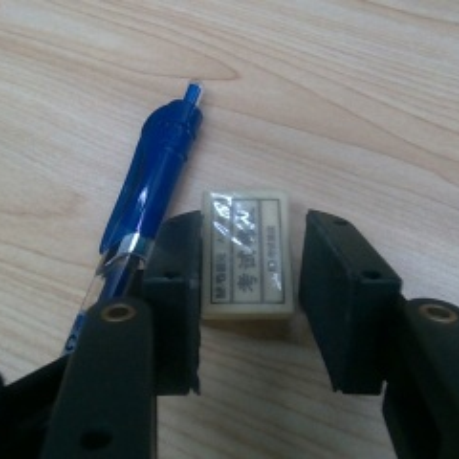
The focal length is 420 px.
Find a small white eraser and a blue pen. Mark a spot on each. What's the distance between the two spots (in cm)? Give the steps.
Small white eraser: pixel (247, 291), depth ≈ 9.9 cm
Blue pen: pixel (174, 121), depth ≈ 12.2 cm
Gap across the image ≈ 5.0 cm
Depth gap = 12.2 - 9.9 = 2.3 cm
Distance = √(gap across the image² + depth gap²) = √(5.0² + 2.3²) = 5.5 cm
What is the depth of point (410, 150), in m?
0.125
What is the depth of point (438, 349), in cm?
6.0
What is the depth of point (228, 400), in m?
0.102
